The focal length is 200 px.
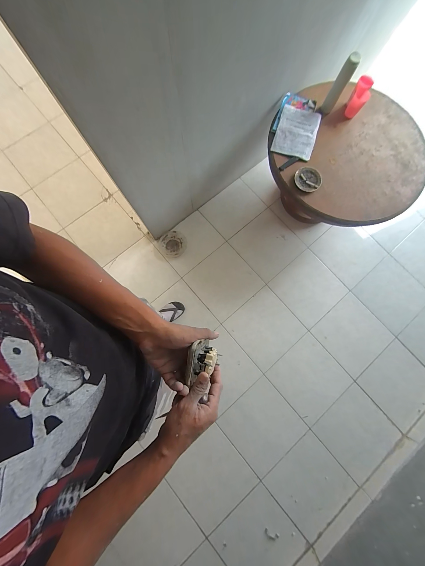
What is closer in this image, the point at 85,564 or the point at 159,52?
the point at 85,564

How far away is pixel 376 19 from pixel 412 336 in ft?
5.822

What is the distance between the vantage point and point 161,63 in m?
0.546

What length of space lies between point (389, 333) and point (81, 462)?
168.3cm

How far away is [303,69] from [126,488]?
69.74 inches

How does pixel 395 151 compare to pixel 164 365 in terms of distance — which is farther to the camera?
pixel 395 151

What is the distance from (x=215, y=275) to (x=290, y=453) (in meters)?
1.160

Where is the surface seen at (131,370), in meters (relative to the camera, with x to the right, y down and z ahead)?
(-0.132, 0.144, 0.336)

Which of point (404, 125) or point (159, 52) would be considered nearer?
point (159, 52)

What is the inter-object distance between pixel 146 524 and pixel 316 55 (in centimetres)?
272.5

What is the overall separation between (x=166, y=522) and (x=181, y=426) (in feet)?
4.800

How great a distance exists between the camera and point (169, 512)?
119.0 cm

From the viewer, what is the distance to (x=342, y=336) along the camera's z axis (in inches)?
52.41

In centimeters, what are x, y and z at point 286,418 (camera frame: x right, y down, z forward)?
(44.4, 81.5, 123.5)

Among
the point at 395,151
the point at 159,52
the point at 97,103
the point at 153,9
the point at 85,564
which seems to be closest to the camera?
the point at 85,564

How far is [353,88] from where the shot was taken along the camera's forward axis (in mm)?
1027

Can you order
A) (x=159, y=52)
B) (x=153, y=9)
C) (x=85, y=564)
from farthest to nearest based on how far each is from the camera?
(x=159, y=52), (x=153, y=9), (x=85, y=564)

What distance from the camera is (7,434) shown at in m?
0.166

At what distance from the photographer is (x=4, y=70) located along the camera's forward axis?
154.5 cm

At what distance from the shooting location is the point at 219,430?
4.012ft

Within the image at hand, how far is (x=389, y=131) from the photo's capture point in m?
1.059

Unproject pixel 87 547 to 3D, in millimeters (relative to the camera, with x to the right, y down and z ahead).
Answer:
(-149, 315, 244)

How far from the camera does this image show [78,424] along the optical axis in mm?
234
